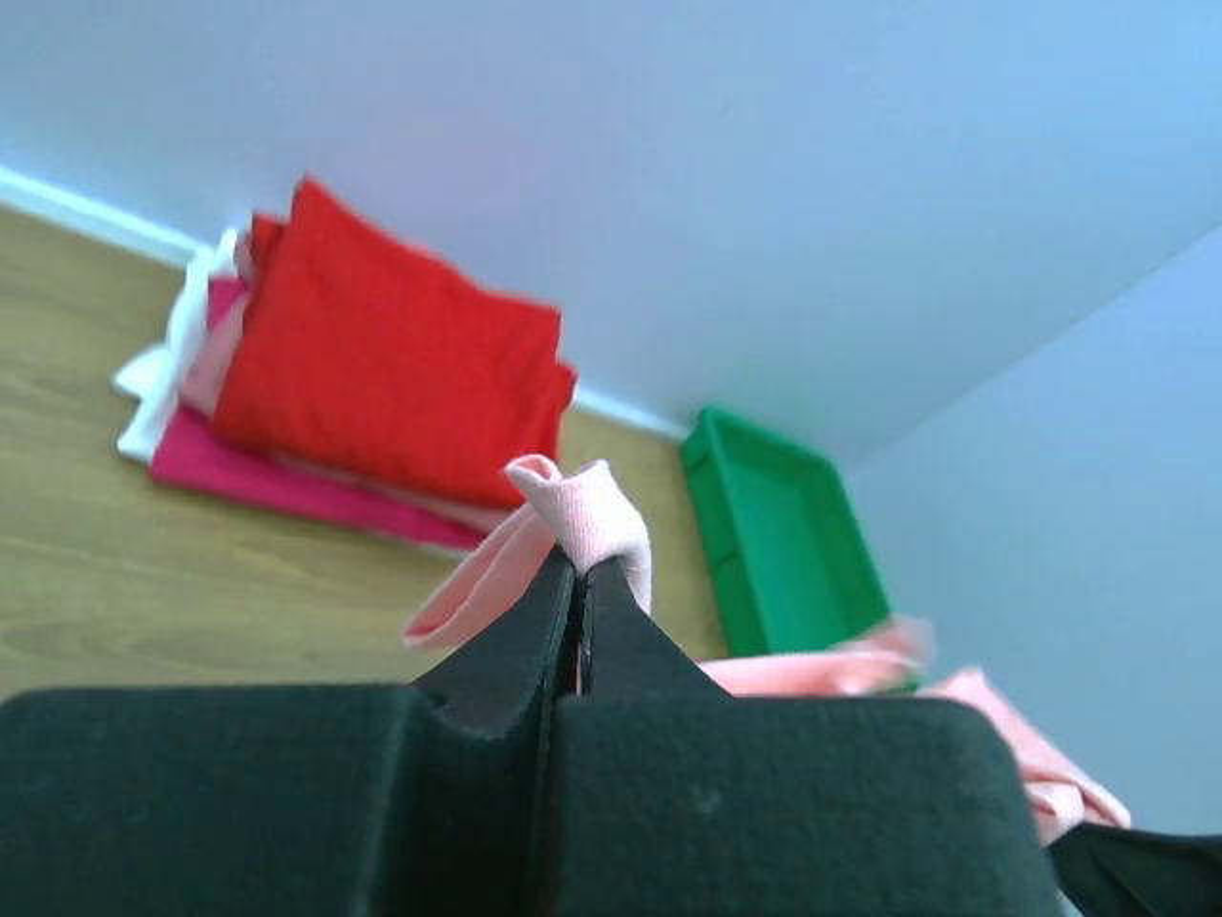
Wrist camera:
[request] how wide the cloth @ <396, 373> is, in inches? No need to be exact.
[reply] 10 in
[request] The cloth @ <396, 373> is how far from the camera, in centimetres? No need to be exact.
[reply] 50 cm
